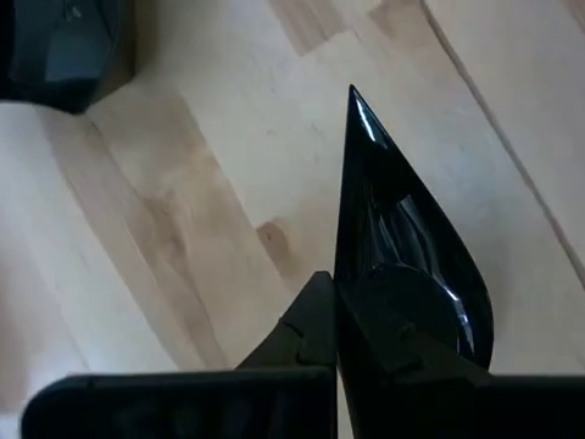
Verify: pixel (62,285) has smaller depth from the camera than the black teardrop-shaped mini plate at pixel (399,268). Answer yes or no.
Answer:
no
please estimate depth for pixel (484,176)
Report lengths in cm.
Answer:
approx. 13 cm
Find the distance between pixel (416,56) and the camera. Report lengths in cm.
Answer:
approx. 13 cm
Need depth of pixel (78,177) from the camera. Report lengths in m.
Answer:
approx. 0.16 m
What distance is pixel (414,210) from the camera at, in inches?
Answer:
approx. 5 in
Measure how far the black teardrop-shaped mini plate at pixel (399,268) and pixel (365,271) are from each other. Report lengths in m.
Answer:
approx. 0.01 m
